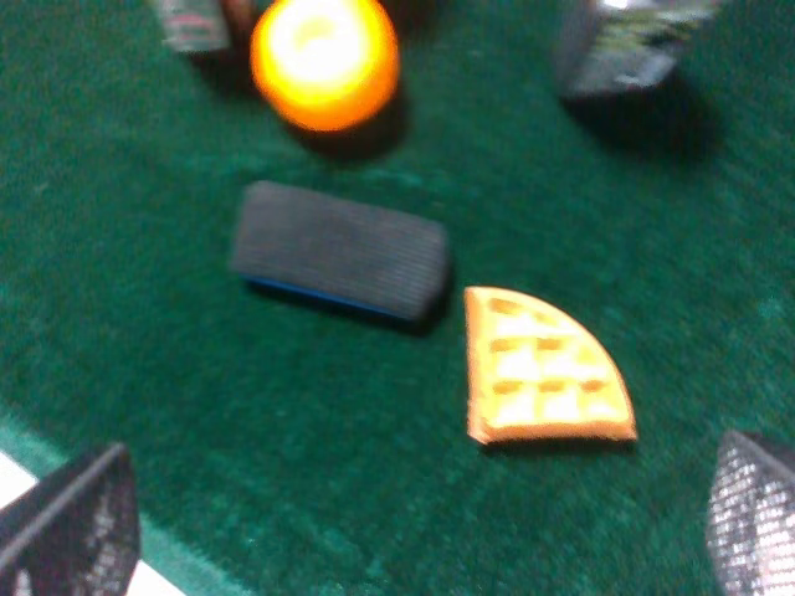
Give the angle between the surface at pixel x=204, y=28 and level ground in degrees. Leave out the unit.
88
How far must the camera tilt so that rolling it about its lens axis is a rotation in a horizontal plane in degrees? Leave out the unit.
10
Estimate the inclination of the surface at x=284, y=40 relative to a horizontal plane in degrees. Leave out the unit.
9
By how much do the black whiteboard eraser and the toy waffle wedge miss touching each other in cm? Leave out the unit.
1.2
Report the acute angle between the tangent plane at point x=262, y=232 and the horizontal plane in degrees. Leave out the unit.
6
